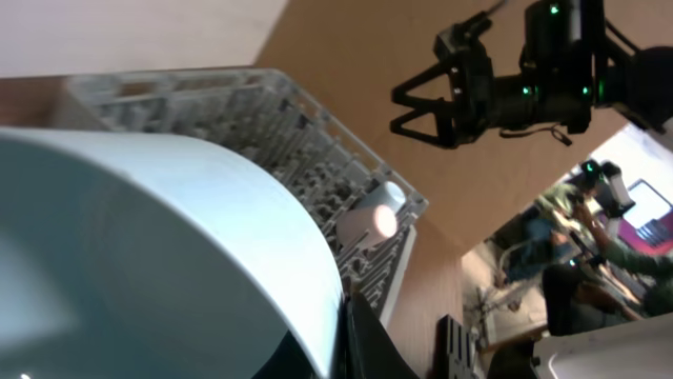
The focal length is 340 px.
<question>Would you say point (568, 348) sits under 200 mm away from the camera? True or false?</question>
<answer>False.</answer>
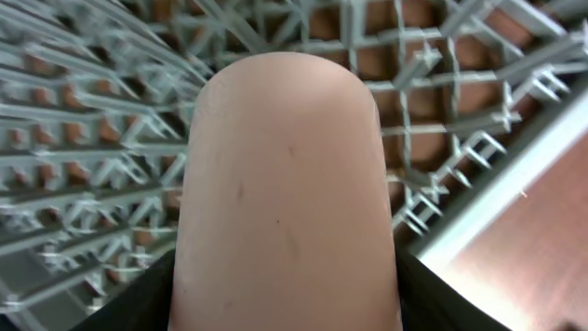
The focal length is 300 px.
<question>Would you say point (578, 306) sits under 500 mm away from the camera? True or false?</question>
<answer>True.</answer>
